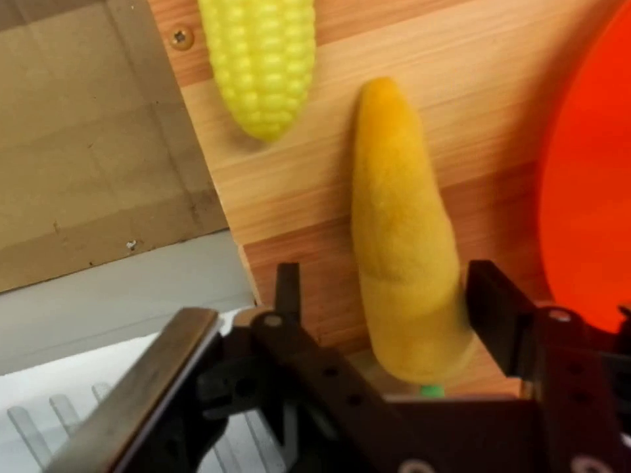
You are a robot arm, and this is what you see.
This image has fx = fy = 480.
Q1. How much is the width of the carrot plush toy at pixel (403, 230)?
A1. 3.3 centimeters

